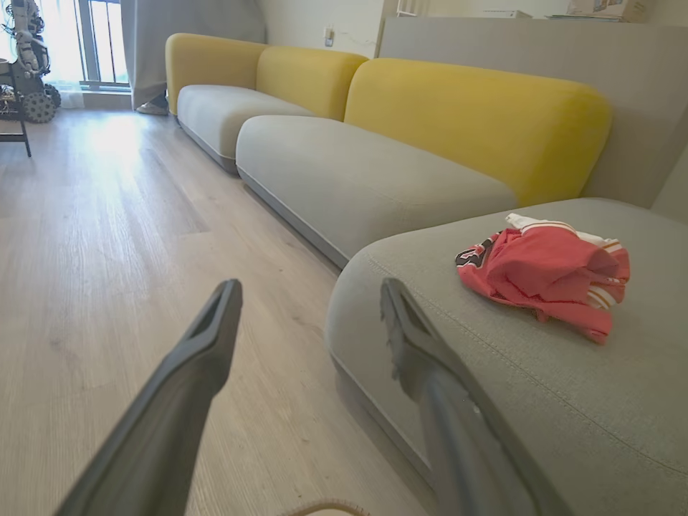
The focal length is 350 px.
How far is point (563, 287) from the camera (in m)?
0.431
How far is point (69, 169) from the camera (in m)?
1.651
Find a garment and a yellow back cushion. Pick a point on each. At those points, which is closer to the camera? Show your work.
Garment: pixel (553, 269), depth ≈ 40.6 cm
Yellow back cushion: pixel (304, 76), depth ≈ 204.8 cm
Comparison: 40.6 < 204.8
Answer: garment
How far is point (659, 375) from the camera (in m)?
0.383
